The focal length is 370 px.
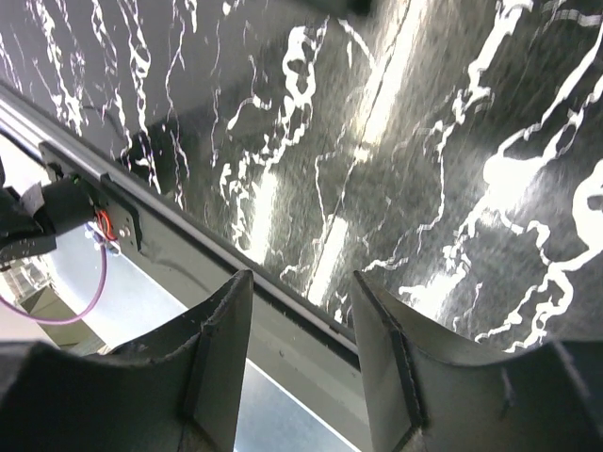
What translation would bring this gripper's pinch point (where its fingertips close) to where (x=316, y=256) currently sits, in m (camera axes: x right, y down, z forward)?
(0.010, 0.002, 0.142)

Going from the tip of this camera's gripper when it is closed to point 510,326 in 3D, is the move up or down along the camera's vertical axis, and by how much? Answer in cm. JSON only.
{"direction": "down", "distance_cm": 3.9}

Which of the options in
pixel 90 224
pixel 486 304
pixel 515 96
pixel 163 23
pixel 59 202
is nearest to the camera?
pixel 515 96

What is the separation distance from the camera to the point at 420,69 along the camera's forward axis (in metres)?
0.180

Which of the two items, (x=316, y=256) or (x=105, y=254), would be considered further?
(x=105, y=254)

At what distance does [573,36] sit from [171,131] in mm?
288

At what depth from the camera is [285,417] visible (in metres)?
0.466

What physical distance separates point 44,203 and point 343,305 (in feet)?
1.186

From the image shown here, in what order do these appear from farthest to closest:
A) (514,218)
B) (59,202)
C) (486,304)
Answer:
(59,202), (486,304), (514,218)

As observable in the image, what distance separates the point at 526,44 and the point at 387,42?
6.2cm

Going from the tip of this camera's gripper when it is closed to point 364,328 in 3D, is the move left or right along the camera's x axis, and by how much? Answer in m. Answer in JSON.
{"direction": "right", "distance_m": 0.021}

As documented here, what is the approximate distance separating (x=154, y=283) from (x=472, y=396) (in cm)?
50.9

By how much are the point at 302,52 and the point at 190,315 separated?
17.4 centimetres

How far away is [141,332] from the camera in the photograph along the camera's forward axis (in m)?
0.651

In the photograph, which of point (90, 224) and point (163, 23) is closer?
point (163, 23)

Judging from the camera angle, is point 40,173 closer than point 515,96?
No

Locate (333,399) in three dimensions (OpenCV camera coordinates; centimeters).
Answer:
(2.8, 17.3, 37.3)

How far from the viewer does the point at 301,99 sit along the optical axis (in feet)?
0.752

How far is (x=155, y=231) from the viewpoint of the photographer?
1.407ft

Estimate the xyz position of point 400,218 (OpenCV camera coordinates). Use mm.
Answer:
(59, -7, 229)

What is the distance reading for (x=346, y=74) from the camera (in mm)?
204

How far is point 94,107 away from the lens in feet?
1.250

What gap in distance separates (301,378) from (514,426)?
1.227 ft

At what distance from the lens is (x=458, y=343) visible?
0.251 feet

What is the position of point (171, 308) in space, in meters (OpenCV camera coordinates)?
(-0.185, 0.109, 0.511)

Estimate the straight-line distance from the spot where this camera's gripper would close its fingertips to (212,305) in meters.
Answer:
0.051

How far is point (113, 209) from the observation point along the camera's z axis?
45.0 centimetres
